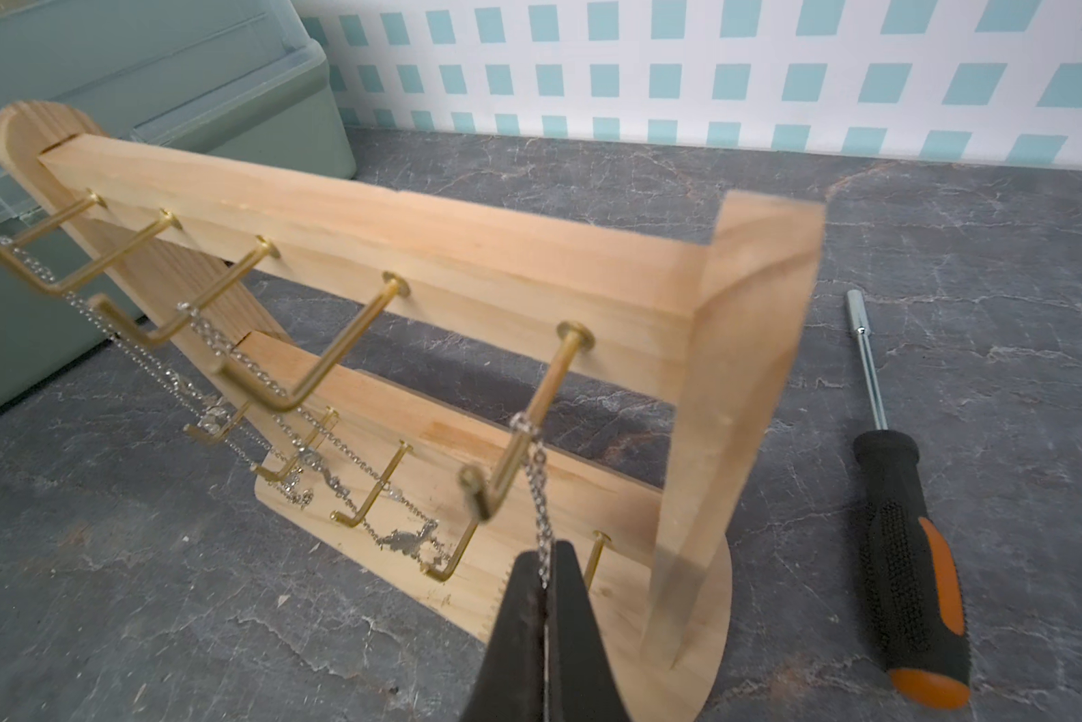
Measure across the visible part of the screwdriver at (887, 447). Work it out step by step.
Actual span ≈ 20.1 cm
Edge pixels: (860, 292), (933, 707)
Span in the image = √((933 - 860)² + (707 - 292)²) = 421 px
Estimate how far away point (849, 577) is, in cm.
20.0
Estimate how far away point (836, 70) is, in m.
0.398
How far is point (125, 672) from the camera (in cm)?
21.8
